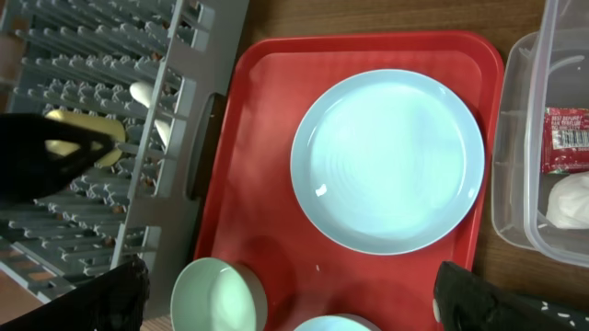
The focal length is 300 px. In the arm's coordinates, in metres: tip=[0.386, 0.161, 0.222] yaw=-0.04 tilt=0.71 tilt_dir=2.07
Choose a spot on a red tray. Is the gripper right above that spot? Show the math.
Red tray: at (322, 279)
Spot straight below the gripper: (383, 234)
Offset right in the image ≈ -0.067 m
Offset up in the image ≈ -0.050 m
Image right, in the arm's axes = (cos(yaw), sin(yaw)) = (cos(-0.04), sin(-0.04)) = (0.999, -0.040)
Image up, in the arm's axes = (-sin(yaw), cos(yaw)) = (0.040, 0.999)
Move = offset right · image right + offset up · image up = -0.067 · (0.999, -0.040) + (-0.050) · (0.040, 0.999) = (-0.069, -0.047) m
Goal = tip + move = (0.386, 0.161) + (-0.069, -0.047) = (0.317, 0.114) m
Length of the move = √((-0.069)² + (-0.047)²) = 0.083 m
Lined up (within 0.02 m)? 0.083 ≥ 0.02, so no
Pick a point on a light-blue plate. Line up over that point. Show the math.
Light-blue plate: at (387, 154)
Spot straight below the gripper: (383, 234)
Offset right in the image ≈ 0.007 m
Offset up in the image ≈ 0.080 m
Image right, in the arm's axes = (cos(yaw), sin(yaw)) = (cos(-0.04), sin(-0.04)) = (0.999, -0.040)
Image up, in the arm's axes = (-sin(yaw), cos(yaw)) = (0.040, 0.999)
Move = offset right · image right + offset up · image up = 0.007 · (0.999, -0.040) + 0.080 · (0.040, 0.999) = (0.010, 0.080) m
Goal = tip + move = (0.386, 0.161) + (0.010, 0.080) = (0.396, 0.241) m
Length of the move = √(0.010² + 0.080²) = 0.081 m
Already lined up (within 0.02 m)? 0.081 ≥ 0.02, so no
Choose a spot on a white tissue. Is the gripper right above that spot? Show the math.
White tissue: at (567, 215)
Spot straight below the gripper: (383, 234)
Offset right in the image ≈ 0.134 m
Offset up in the image ≈ 0.019 m
Image right, in the arm's axes = (cos(yaw), sin(yaw)) = (cos(-0.04), sin(-0.04)) = (0.999, -0.040)
Image up, in the arm's axes = (-sin(yaw), cos(yaw)) = (0.040, 0.999)
Move = offset right · image right + offset up · image up = 0.134 · (0.999, -0.040) + 0.019 · (0.040, 0.999) = (0.135, 0.014) m
Goal = tip + move = (0.386, 0.161) + (0.135, 0.014) = (0.521, 0.175) m
Length of the move = √(0.135² + 0.014²) = 0.136 m
Lined up (within 0.02 m)? 0.136 ≥ 0.02, so no
